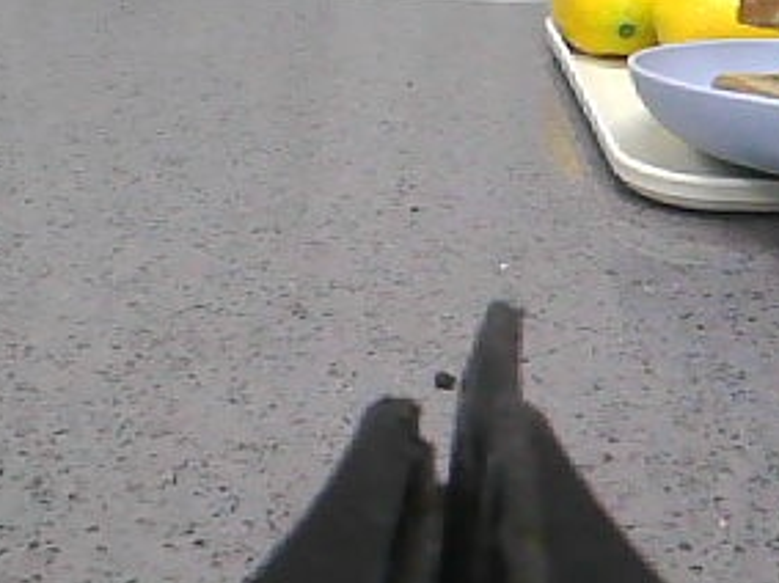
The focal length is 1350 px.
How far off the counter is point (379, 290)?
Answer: Its height is 0 mm.
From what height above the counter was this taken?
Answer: The camera is at 165 mm.
